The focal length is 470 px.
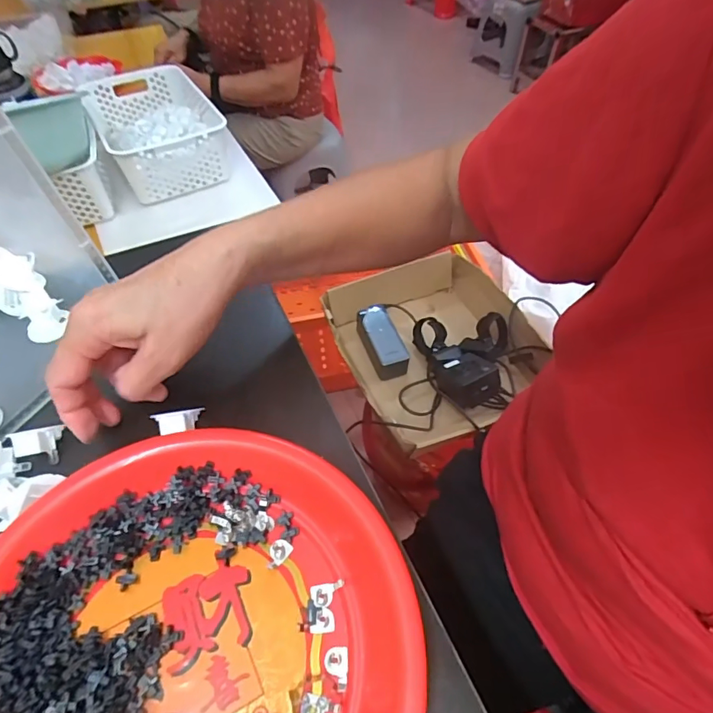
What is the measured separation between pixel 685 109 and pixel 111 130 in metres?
1.12

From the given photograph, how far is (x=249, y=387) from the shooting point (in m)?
0.34

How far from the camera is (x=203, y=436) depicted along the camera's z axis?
11.39 inches

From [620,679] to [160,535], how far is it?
311 millimetres

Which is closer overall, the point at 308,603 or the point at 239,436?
the point at 308,603

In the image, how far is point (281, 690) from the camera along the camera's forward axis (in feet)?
0.75

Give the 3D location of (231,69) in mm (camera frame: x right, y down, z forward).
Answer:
(-327, -751, 1224)

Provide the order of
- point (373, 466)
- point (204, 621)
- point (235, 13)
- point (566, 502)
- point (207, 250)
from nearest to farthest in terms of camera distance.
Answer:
point (204, 621) < point (207, 250) < point (566, 502) < point (373, 466) < point (235, 13)

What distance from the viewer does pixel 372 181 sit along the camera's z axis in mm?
332

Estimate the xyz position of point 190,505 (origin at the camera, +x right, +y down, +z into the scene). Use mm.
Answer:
(-98, 88, 278)

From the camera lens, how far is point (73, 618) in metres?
0.24

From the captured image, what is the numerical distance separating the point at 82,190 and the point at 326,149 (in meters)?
0.96

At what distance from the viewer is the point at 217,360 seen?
0.35 m

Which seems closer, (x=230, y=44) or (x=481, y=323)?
(x=481, y=323)

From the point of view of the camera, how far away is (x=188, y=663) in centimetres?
23.4

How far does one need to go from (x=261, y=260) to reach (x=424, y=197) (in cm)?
13.3

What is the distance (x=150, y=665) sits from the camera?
0.763 ft

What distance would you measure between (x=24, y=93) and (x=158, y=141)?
243mm

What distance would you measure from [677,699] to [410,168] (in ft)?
1.26

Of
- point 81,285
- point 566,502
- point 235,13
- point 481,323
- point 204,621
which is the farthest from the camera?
point 235,13

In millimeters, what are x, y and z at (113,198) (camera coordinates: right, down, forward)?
(-457, -297, 879)

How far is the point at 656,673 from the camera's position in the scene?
28.6 cm
